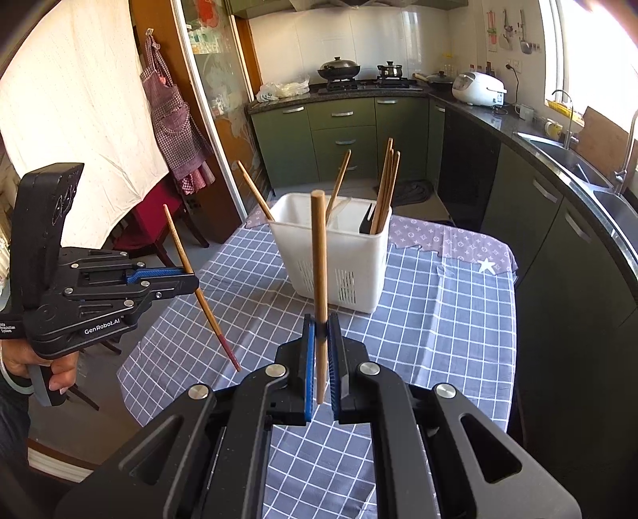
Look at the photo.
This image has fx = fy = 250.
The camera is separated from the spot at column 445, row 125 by 46.6 inches.
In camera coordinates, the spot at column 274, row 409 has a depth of 2.6 inches.
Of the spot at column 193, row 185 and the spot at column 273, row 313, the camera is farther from the spot at column 193, row 185.
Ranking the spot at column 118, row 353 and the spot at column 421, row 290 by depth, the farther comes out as the spot at column 118, row 353.
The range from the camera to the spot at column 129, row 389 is 11.9 inches.
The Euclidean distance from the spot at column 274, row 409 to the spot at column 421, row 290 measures 13.7 inches.
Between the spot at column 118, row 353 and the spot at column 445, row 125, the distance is 100.9 inches.
